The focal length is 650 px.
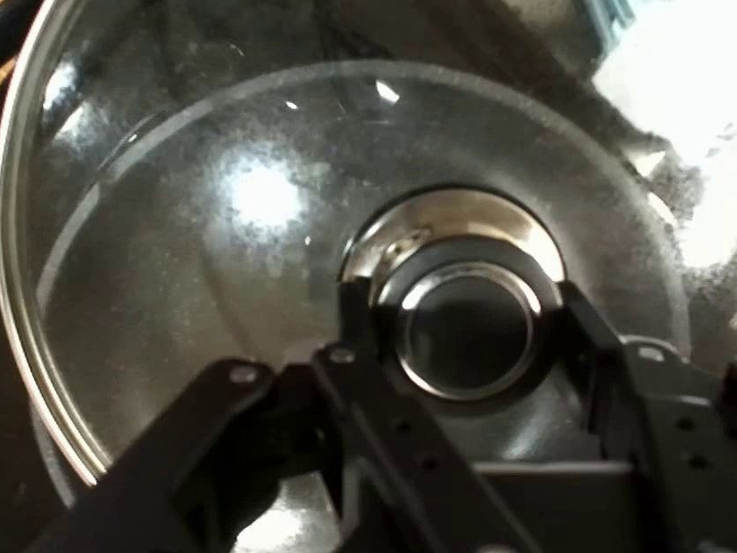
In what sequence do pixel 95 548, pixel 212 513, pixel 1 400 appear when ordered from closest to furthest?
pixel 95 548 → pixel 212 513 → pixel 1 400

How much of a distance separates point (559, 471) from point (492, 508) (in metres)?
0.024

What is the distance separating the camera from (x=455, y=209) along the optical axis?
6.82 inches

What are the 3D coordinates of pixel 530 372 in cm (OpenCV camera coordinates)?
(3.9, 2.3, 15.9)

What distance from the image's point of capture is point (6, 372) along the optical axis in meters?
0.334

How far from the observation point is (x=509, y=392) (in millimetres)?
160

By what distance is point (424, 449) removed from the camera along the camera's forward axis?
0.305 ft

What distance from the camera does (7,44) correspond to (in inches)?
14.09

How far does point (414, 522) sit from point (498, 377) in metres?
0.086

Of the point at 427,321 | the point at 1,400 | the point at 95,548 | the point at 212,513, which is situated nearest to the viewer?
the point at 95,548

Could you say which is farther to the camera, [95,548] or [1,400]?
[1,400]

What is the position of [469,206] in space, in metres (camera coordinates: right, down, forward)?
(0.027, -0.018, 0.173)

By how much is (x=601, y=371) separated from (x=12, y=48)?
1.205ft

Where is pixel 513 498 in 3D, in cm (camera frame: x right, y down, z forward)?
(2.0, 3.1, 9.3)

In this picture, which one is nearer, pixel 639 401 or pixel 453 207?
pixel 639 401

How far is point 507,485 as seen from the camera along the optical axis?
0.095 metres

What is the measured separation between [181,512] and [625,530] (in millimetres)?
59

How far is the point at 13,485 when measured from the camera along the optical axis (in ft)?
1.161

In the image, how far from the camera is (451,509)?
0.257 ft

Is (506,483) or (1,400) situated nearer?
(506,483)

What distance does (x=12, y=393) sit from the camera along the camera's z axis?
13.27 inches

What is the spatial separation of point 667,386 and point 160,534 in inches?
3.46

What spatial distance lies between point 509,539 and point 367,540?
0.020 metres
